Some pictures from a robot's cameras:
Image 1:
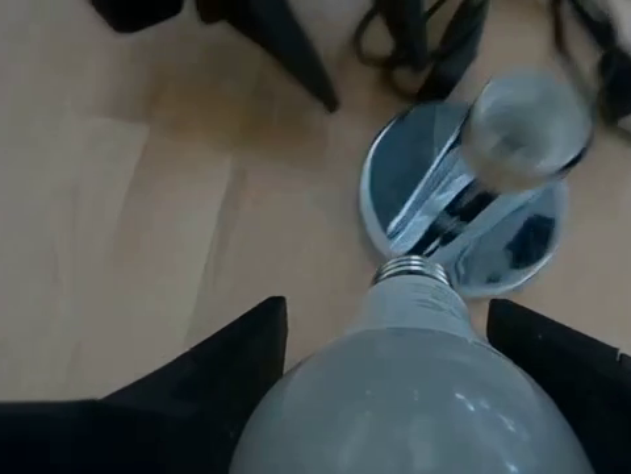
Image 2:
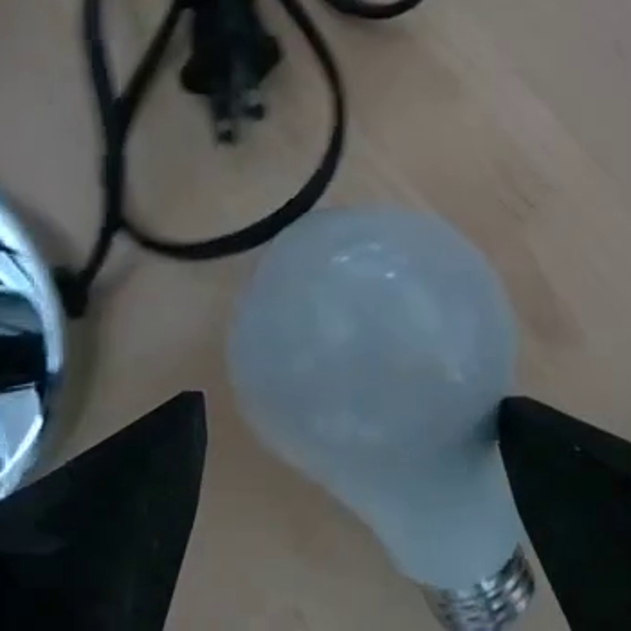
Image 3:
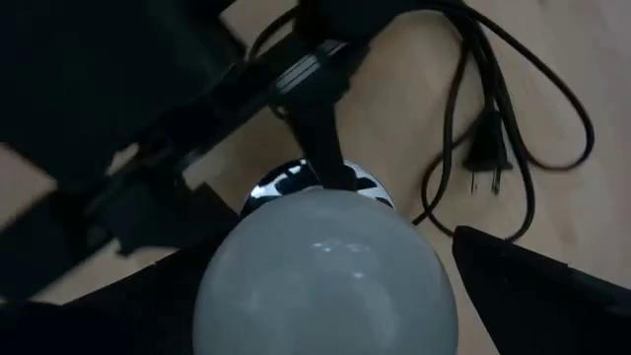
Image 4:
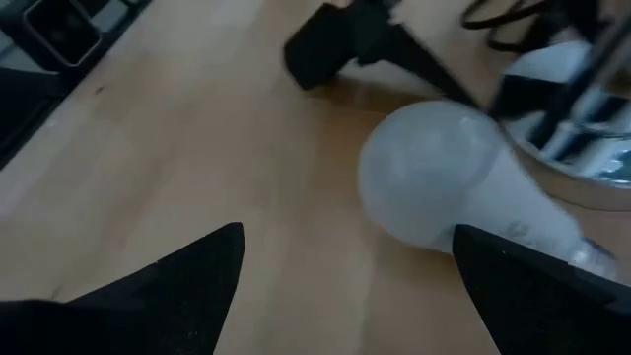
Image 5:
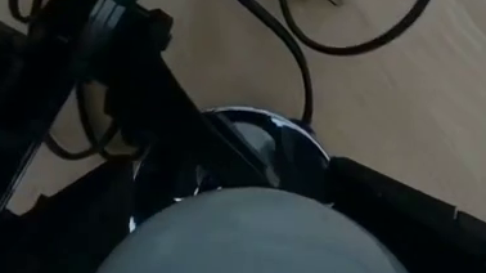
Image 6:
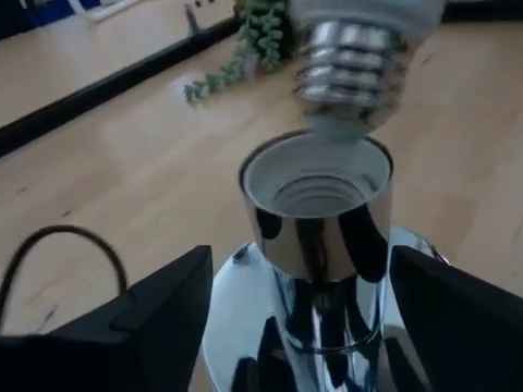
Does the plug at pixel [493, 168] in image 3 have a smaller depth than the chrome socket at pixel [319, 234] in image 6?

No.

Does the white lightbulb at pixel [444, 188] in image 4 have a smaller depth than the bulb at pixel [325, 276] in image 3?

No.

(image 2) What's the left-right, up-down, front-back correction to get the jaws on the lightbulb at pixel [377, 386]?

0.2 in to the right, 0.2 in up, 0.0 in forward.

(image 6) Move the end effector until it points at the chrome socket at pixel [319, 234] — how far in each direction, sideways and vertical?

0.1 in to the right, 0.7 in up.

